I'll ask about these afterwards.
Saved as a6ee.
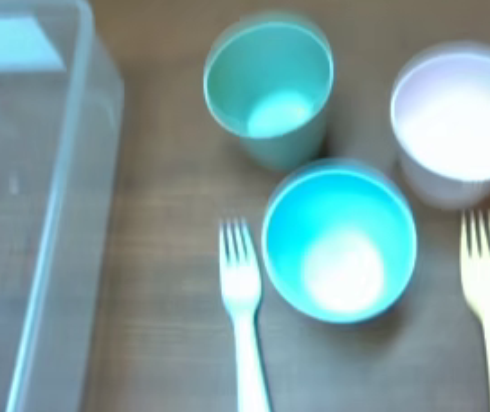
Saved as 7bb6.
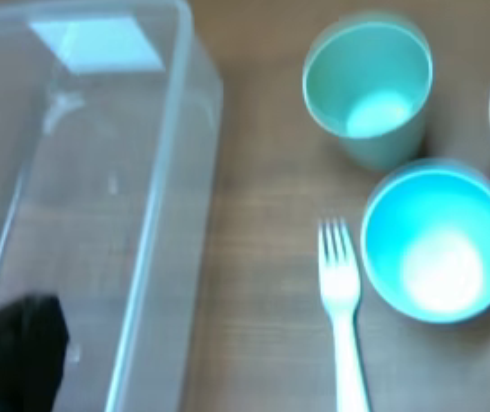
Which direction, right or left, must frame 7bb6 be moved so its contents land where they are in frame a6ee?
left

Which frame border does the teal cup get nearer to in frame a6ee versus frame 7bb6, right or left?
left

